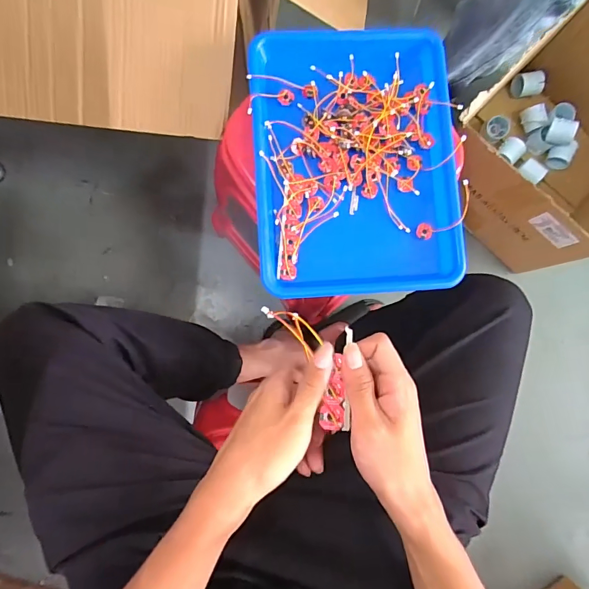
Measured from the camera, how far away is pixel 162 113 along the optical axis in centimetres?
57.1

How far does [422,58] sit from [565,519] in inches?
60.82

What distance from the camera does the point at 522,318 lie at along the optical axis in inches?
19.98

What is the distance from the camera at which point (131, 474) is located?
433 mm

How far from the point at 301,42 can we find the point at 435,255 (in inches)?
12.74

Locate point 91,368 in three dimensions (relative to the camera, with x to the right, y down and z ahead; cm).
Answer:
(-23.3, 8.5, 47.3)

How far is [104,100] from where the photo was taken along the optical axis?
22.38 inches

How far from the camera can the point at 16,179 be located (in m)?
0.93

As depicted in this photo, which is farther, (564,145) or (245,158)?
(564,145)

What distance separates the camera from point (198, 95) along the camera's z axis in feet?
1.86

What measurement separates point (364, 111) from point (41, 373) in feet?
1.63

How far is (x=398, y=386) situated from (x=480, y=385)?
226 millimetres

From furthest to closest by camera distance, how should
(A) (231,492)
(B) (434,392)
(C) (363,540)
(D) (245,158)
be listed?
(D) (245,158) → (B) (434,392) → (C) (363,540) → (A) (231,492)

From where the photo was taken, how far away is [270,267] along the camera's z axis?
19.69 inches

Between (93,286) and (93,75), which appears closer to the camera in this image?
(93,75)

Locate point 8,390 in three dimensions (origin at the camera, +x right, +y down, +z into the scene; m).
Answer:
(-0.326, 0.109, 0.470)

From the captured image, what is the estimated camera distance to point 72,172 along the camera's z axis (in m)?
0.95

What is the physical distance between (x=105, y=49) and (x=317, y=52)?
0.937 feet

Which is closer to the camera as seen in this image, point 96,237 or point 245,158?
point 245,158

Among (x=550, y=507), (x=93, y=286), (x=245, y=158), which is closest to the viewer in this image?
(x=245, y=158)

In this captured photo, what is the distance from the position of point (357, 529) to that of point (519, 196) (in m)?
0.69

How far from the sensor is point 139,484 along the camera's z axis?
0.43 m

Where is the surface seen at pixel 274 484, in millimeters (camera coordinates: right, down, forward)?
(-13, 128, 278)
